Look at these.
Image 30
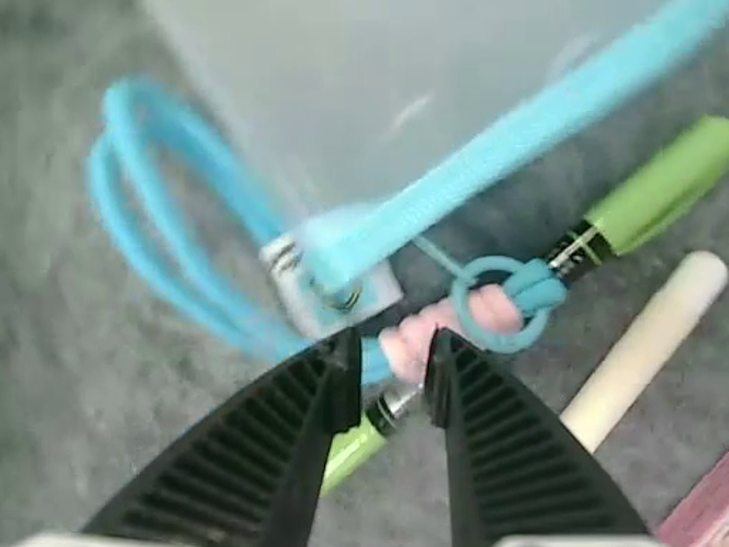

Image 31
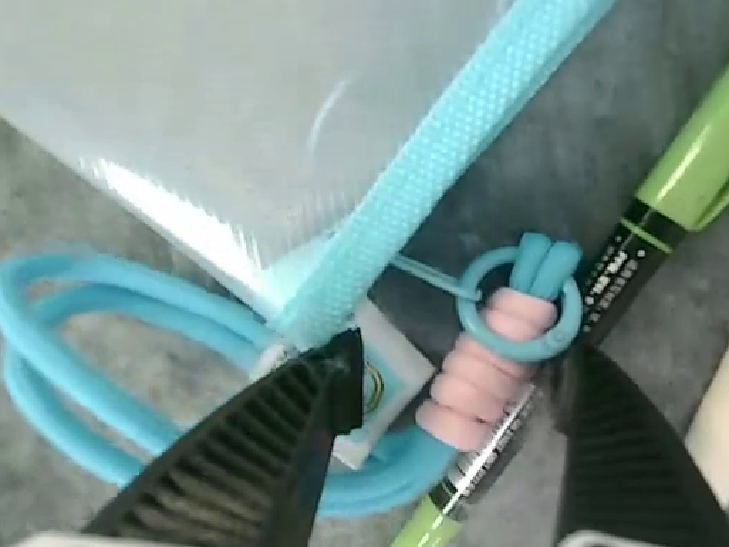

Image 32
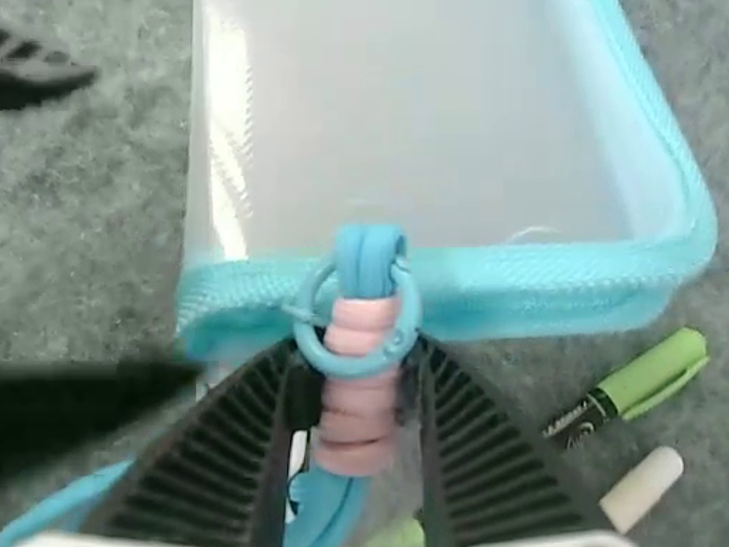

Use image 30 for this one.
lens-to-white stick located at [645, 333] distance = 163 millimetres
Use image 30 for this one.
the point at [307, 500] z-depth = 108 millimetres
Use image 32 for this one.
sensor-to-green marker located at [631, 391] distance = 216 millimetres
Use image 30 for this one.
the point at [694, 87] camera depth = 160 millimetres
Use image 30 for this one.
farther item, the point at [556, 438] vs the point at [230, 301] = the point at [230, 301]
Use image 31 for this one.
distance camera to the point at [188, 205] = 135 millimetres
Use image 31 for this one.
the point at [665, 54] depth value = 115 millimetres
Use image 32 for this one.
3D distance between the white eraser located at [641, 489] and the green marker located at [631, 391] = 32 millimetres
